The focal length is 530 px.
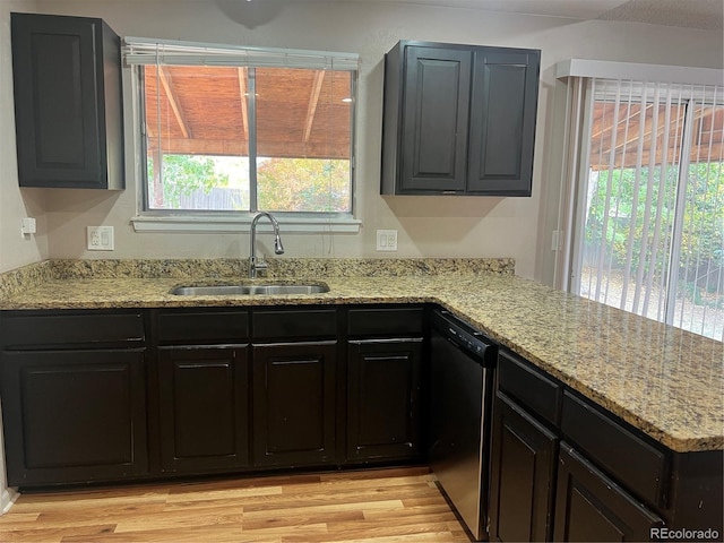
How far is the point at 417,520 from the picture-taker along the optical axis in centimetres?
223

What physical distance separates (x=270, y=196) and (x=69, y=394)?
4.56 ft

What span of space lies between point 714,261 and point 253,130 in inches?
110

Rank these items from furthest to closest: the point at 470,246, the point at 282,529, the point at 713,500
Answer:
the point at 470,246, the point at 282,529, the point at 713,500

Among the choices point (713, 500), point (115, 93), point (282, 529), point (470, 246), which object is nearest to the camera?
point (713, 500)

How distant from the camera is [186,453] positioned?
239cm

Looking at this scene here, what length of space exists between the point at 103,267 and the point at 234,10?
1.50 metres

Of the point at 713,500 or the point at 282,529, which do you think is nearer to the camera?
the point at 713,500

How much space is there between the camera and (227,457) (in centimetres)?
243

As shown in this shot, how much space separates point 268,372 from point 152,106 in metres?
1.54

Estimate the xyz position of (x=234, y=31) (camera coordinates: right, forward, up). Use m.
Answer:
(-0.67, 2.75, 1.26)

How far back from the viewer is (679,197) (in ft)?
10.0

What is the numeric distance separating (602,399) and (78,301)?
2008 mm

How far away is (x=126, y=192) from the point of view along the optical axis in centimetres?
277

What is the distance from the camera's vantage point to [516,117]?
271 centimetres

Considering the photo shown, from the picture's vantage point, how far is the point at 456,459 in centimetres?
216

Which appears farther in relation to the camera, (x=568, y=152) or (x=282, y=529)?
(x=568, y=152)

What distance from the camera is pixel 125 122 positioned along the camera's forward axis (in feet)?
8.93

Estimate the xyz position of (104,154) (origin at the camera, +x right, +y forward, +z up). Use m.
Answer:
(-1.20, 2.46, 0.55)

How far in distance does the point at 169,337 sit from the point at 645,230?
103 inches

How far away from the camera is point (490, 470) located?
190 cm

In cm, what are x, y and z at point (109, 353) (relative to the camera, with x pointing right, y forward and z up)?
(-110, 228, -36)

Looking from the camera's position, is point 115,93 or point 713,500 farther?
point 115,93
